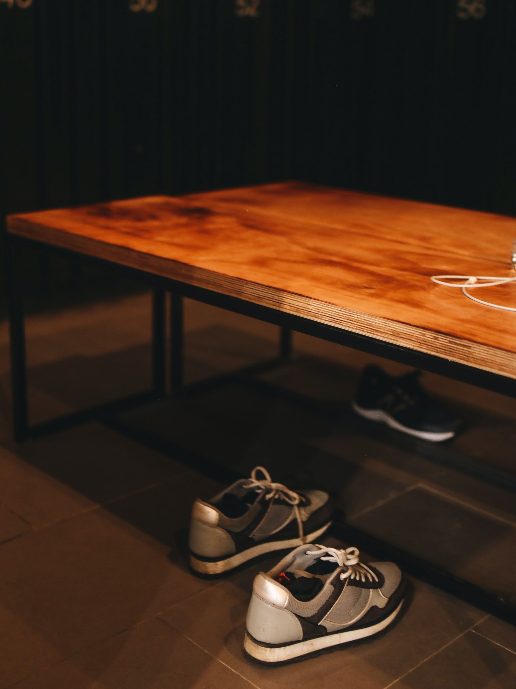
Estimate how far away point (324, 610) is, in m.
1.378
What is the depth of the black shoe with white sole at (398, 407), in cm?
223.8
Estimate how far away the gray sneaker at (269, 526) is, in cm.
161.5
